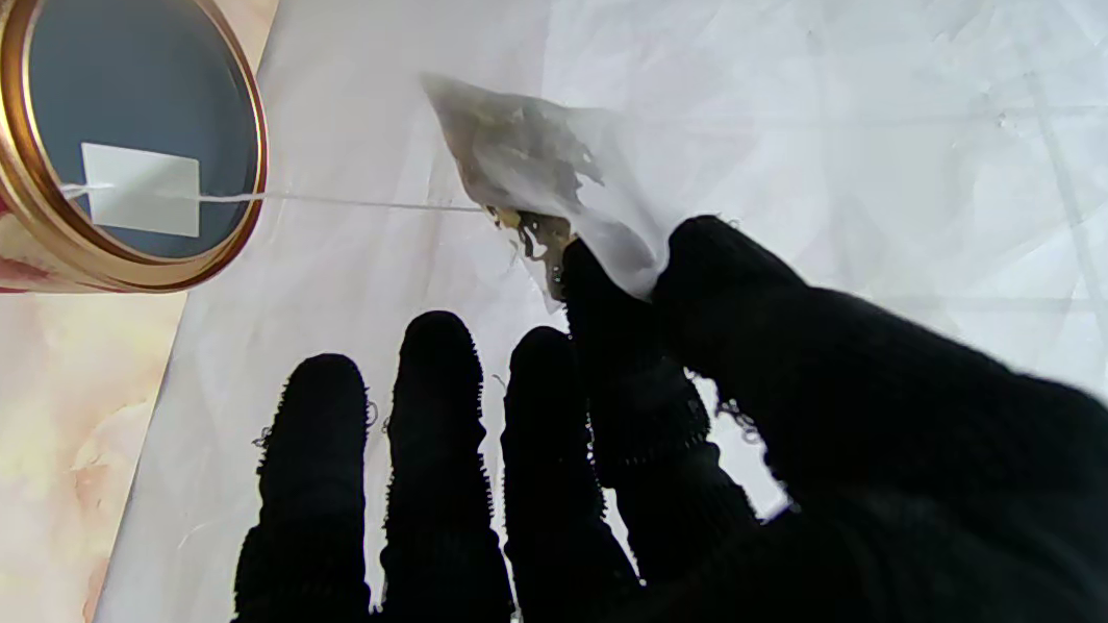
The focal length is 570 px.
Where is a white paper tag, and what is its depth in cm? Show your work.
Position in the image: (144, 183)
Edges: (135, 230), (145, 151)
Apparent size = √((145 − 135)² + (230 − 151)²) = 80 px
Real size ≈ 2.3 cm
Depth = focal length × real size ÷ apparent size = 570 × 2.3 ÷ 80 = 16.4 cm
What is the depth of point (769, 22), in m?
0.43
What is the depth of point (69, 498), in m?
0.32
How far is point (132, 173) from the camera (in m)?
0.16
